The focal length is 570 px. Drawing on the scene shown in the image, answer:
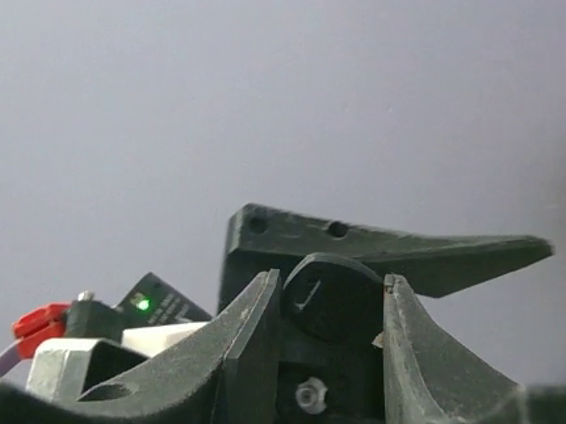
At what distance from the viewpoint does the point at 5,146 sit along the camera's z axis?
0.687m

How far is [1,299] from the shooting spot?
69.9 cm

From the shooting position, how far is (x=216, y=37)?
676 mm

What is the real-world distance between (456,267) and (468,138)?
20.02 inches

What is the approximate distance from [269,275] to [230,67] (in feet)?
1.872

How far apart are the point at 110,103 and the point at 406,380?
656 millimetres

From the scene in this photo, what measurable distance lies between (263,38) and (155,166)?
0.195m

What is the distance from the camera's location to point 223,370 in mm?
85

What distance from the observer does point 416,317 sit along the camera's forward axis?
10.7cm

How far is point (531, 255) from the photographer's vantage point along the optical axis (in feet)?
0.672

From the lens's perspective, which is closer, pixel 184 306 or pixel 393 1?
pixel 184 306

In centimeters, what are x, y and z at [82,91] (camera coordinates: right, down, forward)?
(-22.5, -13.7, 68.2)

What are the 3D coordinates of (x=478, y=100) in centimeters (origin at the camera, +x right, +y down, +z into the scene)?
(24.3, -13.9, 68.3)

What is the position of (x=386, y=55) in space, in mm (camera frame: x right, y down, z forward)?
(126, -188, 678)

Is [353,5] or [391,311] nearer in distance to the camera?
[391,311]

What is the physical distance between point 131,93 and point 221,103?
101mm

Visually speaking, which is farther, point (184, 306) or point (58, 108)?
point (58, 108)

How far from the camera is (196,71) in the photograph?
67.9cm

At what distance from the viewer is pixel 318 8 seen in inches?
26.49

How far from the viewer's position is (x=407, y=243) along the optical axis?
21.9 cm

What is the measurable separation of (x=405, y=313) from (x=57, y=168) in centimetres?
64.7

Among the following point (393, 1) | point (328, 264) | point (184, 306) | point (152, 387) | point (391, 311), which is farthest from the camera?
point (393, 1)

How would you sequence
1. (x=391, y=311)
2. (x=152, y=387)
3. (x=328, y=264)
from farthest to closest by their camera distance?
(x=328, y=264), (x=391, y=311), (x=152, y=387)
